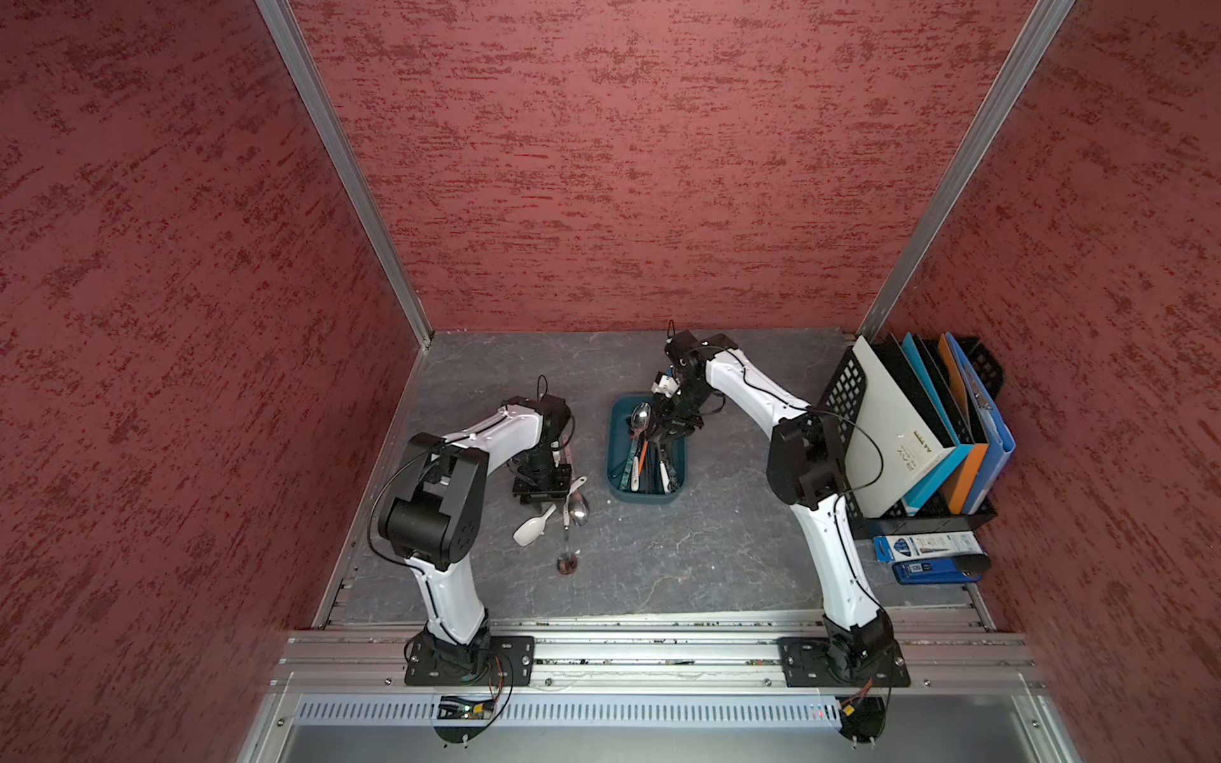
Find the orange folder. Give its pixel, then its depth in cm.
(959, 499), 81.1 cm
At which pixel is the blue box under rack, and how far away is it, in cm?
(917, 559), 85.1 cm
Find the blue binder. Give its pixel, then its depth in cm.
(1002, 444), 69.3 cm
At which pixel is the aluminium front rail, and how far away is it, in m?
(567, 662), 0.764 m
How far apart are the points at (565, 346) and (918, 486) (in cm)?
82.6
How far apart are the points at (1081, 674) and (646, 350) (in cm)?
96.5
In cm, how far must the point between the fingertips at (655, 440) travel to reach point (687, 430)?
8.6
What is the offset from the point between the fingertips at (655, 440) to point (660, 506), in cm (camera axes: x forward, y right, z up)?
-3.0, 0.8, -12.8
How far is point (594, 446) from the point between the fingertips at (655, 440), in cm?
14.2
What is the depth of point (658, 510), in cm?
92.5
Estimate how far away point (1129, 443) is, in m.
0.618
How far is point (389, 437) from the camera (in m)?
1.089
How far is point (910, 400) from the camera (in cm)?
71.7
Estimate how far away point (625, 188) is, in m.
0.940
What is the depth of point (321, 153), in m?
0.850
